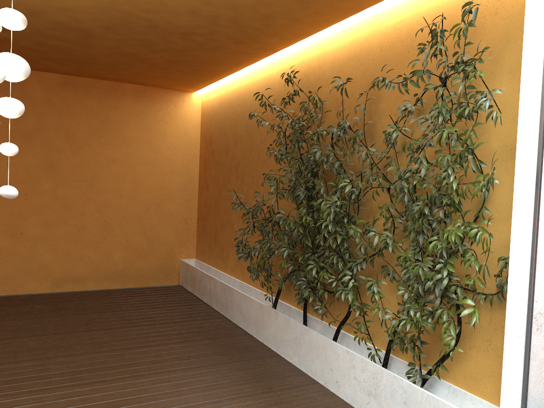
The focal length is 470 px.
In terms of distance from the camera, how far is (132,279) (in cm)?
702

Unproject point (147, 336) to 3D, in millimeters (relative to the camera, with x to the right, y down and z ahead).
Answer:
(-1276, 1357, 4825)

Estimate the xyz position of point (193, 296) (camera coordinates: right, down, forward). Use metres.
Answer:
(-1.10, 1.30, 6.62)

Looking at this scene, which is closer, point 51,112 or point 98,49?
point 98,49

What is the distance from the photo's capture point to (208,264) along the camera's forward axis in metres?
6.95

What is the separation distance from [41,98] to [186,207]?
2522 mm

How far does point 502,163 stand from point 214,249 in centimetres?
464

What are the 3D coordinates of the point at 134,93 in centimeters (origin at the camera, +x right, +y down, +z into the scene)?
(-202, -162, 689)

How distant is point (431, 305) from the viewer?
315 cm

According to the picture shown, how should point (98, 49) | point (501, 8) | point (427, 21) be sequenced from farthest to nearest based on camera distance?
point (98, 49) → point (427, 21) → point (501, 8)

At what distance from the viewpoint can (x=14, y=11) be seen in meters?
2.08

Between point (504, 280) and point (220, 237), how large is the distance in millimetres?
4367

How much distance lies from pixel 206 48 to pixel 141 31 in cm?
71

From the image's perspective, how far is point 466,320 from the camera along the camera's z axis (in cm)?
290

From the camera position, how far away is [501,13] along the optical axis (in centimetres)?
273

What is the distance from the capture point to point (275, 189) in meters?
4.02

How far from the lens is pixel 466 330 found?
2902 mm

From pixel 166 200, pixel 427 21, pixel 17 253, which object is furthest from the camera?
pixel 166 200

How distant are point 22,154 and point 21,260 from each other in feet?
4.64

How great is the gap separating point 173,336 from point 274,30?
317cm

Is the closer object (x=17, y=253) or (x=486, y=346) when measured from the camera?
(x=486, y=346)

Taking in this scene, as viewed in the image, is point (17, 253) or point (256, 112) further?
point (17, 253)

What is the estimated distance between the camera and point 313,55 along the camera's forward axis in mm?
4518
